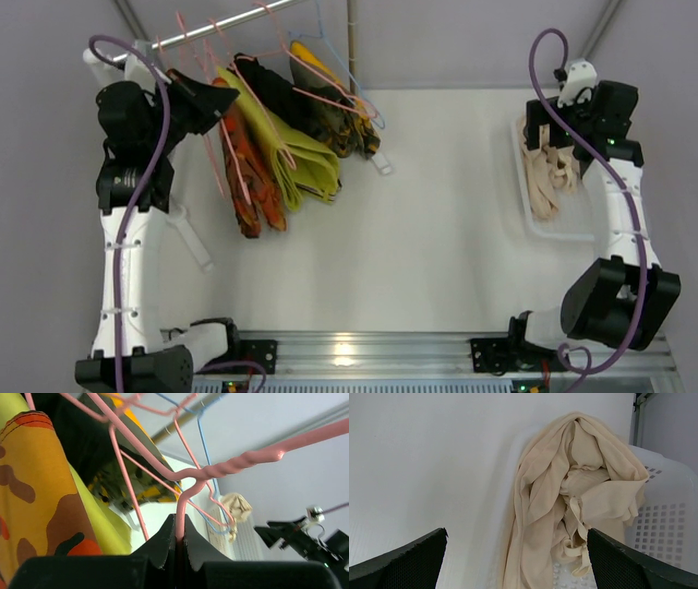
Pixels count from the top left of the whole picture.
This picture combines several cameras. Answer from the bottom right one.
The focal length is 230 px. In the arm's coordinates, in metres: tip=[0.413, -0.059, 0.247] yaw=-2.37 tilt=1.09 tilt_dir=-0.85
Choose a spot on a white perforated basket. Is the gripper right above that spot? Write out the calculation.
White perforated basket: pixel (667, 517)
Spot straight below the gripper: (503, 542)
Gap right in the image ≈ 0.239 m
Gap up in the image ≈ 0.039 m
Image right, in the arm's axes = (cos(yaw), sin(yaw)) = (cos(-2.37), sin(-2.37)) = (-0.717, -0.697)
Image up, in the arm's axes = (-sin(yaw), cos(yaw)) = (0.697, -0.717)
Move = gap right × image right + gap up × image up = 0.239 × (-0.717, -0.697) + 0.039 × (0.697, -0.717) = (-0.144, -0.195) m
Goal = tip + move = (0.413, -0.059) + (-0.144, -0.195) = (0.269, -0.254) m
Distance to move = √((-0.144)² + (-0.195)²) = 0.242 m
Lined up (within 0.02 m)? 0.242 ≥ 0.02, so no
